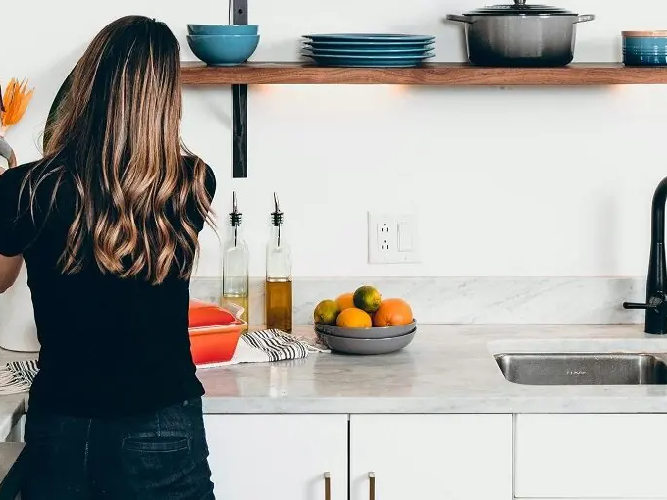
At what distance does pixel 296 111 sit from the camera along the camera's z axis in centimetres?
258

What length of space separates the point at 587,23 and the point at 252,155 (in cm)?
81

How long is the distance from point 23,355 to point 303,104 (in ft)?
2.72

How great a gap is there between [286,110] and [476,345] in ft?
2.24

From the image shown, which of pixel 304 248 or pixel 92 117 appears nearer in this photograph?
pixel 92 117

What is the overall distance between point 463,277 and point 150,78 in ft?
3.52

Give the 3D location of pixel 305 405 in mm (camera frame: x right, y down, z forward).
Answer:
(-50, 278, 2022)

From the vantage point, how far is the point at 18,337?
2349 millimetres

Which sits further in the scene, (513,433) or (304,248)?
(304,248)

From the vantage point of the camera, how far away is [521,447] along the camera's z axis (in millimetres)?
2050

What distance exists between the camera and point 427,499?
2062 mm

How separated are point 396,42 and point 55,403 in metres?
1.03

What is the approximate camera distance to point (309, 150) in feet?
8.50

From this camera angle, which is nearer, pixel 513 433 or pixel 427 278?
pixel 513 433

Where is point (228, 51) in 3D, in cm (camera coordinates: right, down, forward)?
(-22, -41, 234)

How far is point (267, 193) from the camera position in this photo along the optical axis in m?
2.60

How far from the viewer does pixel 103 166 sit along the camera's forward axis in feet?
5.67

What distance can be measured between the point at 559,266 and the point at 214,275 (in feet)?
2.63

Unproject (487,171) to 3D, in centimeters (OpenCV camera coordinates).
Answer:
(35, -18, 260)

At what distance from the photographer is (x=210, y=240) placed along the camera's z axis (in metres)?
2.61

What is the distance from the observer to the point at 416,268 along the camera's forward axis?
2.62m
